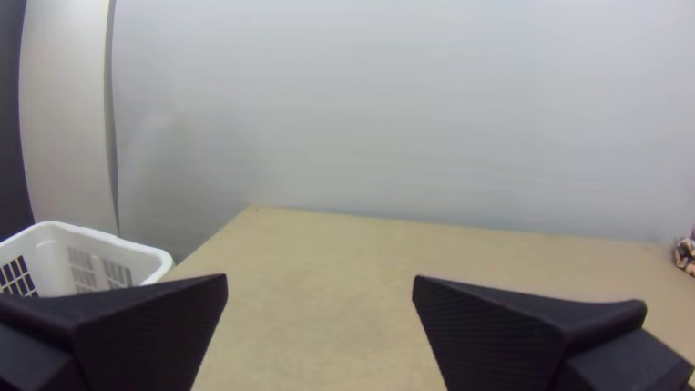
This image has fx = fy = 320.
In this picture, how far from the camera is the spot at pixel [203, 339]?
approximately 3.2 inches
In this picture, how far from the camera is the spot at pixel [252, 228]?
approximately 17.5 inches
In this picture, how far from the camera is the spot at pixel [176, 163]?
approximately 23.0 inches
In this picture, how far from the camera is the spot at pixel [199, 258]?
approximately 13.8 inches
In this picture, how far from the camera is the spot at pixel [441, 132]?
approximately 21.2 inches
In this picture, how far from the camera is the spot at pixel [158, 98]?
approximately 21.4 inches
